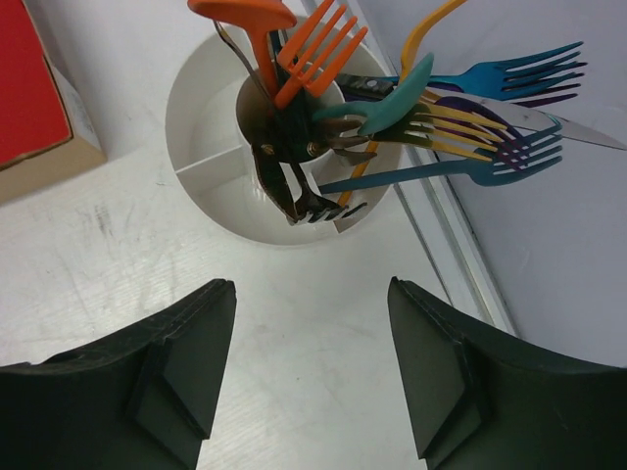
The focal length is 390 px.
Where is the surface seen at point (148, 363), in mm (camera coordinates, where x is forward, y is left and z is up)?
(73, 31, -25)

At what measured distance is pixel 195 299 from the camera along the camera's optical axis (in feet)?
0.38

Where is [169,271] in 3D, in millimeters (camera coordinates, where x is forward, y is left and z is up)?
(310, 114, -31)

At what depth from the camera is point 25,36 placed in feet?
0.86

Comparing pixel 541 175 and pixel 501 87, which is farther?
pixel 541 175

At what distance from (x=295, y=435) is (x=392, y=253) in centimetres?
17.1

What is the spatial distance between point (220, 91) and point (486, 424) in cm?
28.0

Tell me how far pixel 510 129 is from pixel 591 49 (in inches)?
3.60

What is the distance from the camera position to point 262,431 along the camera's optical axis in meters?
0.31

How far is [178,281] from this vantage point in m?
0.31

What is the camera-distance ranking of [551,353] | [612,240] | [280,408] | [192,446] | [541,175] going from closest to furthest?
[551,353] → [192,446] → [612,240] → [541,175] → [280,408]

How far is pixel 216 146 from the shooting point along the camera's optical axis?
307 millimetres

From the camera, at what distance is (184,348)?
0.308ft

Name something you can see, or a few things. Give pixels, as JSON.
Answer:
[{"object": "white cup", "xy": [211, 147]}]

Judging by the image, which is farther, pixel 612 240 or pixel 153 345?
pixel 612 240

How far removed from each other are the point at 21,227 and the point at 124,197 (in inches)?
3.19

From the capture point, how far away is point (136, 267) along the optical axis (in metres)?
0.31

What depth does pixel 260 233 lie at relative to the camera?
12.64 inches
